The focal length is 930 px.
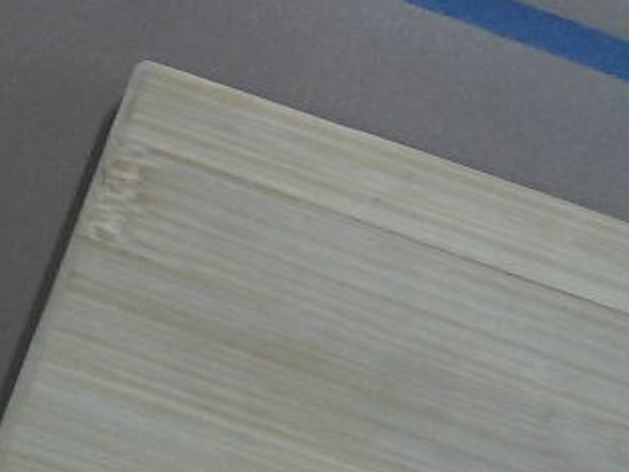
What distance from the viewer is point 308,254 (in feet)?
0.650

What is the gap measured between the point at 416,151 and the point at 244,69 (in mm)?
45

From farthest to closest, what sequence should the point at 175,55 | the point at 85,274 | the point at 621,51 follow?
the point at 621,51
the point at 175,55
the point at 85,274

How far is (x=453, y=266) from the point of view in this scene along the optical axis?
204mm

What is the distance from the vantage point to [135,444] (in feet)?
0.611

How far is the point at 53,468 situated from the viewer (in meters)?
0.183

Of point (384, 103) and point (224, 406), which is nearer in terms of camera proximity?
point (224, 406)

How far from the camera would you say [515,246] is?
8.19 inches

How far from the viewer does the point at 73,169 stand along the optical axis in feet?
0.673

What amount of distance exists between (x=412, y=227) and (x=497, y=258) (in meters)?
0.019

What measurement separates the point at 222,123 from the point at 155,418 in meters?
0.064

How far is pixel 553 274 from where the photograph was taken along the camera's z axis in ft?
0.685

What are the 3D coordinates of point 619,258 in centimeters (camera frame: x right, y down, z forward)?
(6.5, 0.5, 21.3)

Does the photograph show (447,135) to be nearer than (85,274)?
No

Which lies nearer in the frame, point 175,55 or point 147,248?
point 147,248

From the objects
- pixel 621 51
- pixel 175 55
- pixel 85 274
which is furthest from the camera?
pixel 621 51

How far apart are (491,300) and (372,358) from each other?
0.094ft

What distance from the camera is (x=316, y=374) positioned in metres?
0.195

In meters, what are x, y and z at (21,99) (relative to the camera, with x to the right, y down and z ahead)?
(-0.067, -0.031, 0.205)

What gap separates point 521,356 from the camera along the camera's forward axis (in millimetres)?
205

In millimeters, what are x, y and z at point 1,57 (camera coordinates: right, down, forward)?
(-72, -41, 205)

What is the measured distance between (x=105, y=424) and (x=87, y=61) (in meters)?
0.083

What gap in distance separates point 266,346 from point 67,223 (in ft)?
0.172
